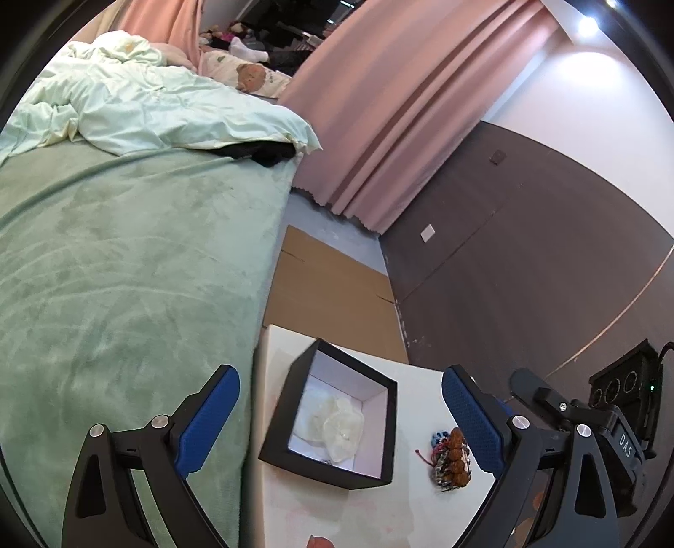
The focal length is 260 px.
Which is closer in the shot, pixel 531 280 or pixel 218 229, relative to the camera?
pixel 218 229

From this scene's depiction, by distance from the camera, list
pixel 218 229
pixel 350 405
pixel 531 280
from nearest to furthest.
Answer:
pixel 350 405 → pixel 218 229 → pixel 531 280

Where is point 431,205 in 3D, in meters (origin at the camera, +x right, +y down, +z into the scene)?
(0.557, -0.525, 1.430)

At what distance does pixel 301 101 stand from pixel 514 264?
1349 millimetres

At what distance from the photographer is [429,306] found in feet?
3.811

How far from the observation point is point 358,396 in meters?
0.280

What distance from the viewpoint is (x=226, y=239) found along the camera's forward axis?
13.24 inches

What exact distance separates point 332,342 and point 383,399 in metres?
0.705

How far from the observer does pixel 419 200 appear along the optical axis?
1.559 m

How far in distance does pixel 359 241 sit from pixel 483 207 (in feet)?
2.703

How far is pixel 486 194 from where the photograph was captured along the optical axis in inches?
41.75

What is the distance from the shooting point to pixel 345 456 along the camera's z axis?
0.224 meters

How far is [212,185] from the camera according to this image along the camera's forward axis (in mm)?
396

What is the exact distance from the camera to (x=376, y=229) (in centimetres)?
173.8

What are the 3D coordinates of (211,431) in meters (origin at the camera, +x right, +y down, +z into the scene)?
(-0.047, 0.051, 0.078)

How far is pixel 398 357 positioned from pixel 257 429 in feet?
3.222

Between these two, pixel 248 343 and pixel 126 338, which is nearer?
pixel 126 338

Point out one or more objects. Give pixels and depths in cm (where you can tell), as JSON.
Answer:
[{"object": "brown bead bracelet", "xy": [453, 458]}, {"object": "white table", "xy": [421, 387], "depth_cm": 37.3}, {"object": "pale duvet", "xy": [147, 110]}, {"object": "black square box", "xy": [332, 421], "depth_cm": 23.2}, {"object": "green blanket", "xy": [126, 274], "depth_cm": 20.4}, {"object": "dark wall panel", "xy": [526, 253], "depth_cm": 78.6}]
